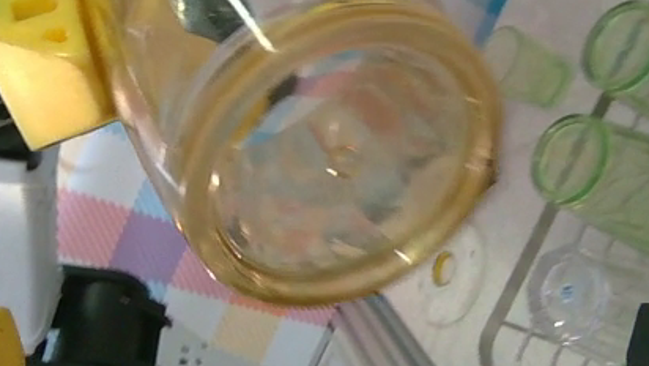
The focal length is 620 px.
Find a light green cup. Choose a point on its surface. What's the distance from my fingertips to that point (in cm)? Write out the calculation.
Where the fingertips would meet: pixel (325, 337), depth ≈ 9.3 cm
Light green cup: pixel (528, 62), depth ≈ 65.8 cm
Forward = object depth − fingertip depth = 65.8 − 9.3 = 56.5 cm
Right of the fingertips ≈ 22.5 cm
Down from the fingertips ≈ -7.9 cm
Distance = √(forward² + right² + down²) = √(56.5² + 22.5² + (-7.9)²) = 61.3 cm
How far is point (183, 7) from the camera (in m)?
0.101
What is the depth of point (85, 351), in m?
0.437
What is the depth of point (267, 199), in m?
0.096
